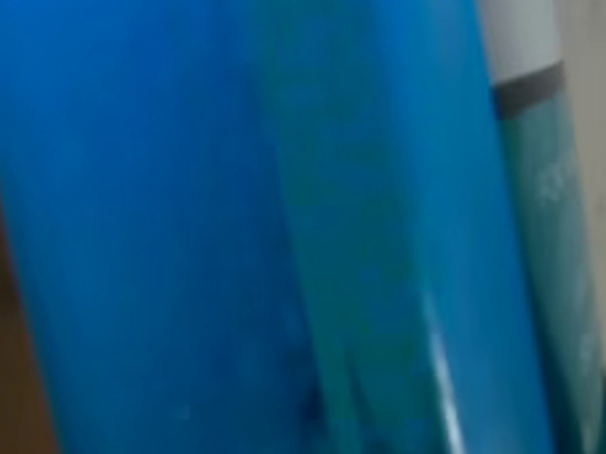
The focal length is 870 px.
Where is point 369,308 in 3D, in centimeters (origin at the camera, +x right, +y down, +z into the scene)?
(0.5, 0.5, 5.9)

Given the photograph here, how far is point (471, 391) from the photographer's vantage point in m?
0.061

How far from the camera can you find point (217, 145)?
59 millimetres

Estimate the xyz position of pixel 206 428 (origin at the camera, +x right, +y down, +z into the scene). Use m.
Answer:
(-0.006, 0.013, 0.062)

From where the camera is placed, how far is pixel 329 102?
0.189 ft

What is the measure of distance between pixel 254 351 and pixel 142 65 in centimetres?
2.1

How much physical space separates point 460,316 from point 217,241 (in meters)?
0.017

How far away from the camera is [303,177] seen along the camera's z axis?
0.059 metres

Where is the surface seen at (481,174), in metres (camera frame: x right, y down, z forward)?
(0.013, -0.004, 0.060)

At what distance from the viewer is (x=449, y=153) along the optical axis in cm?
5.8

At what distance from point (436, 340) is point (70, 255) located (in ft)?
0.082

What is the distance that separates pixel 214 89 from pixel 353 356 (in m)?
0.020

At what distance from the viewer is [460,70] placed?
5.9 centimetres

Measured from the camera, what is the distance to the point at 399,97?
0.057 m

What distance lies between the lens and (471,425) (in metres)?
0.061

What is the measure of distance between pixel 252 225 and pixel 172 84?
11mm

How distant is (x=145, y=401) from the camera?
0.204 ft
